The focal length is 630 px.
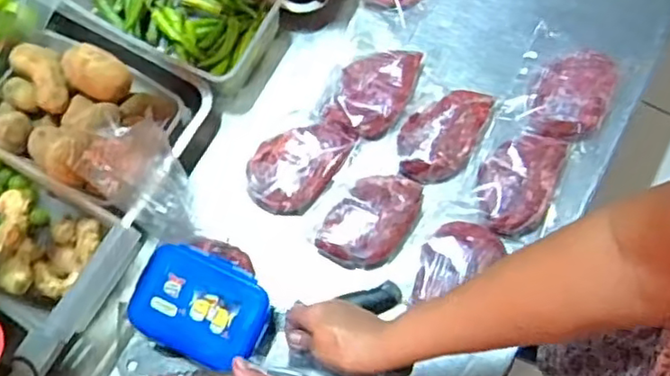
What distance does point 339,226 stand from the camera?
0.716 m

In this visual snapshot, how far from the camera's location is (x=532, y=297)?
47.4 cm

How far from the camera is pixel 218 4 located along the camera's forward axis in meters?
0.811

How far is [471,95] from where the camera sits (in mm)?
760

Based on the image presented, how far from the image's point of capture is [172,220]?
0.674 meters

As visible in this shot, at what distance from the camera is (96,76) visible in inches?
27.75

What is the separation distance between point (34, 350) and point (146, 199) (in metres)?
0.180

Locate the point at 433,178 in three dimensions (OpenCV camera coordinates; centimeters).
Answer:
(11.8, -1.1, 75.3)

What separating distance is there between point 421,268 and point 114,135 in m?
0.358

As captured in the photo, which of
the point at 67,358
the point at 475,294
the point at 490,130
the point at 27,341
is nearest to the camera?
the point at 475,294

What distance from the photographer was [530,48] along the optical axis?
0.802 meters

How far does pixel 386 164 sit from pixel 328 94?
115mm

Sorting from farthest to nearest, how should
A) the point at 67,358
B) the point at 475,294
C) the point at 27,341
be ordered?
the point at 67,358
the point at 27,341
the point at 475,294

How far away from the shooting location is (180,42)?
78.3 centimetres

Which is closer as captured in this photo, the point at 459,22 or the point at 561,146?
the point at 561,146

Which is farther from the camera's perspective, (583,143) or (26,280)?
(583,143)

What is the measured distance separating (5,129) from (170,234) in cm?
22.3

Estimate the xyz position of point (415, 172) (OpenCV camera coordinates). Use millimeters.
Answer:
(95, -19, 747)

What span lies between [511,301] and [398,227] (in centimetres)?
25.2

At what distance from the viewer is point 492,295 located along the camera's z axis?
0.497m

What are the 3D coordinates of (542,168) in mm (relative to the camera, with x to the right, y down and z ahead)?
(242, -23, 735)

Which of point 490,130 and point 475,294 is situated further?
point 490,130

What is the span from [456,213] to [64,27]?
53.8cm
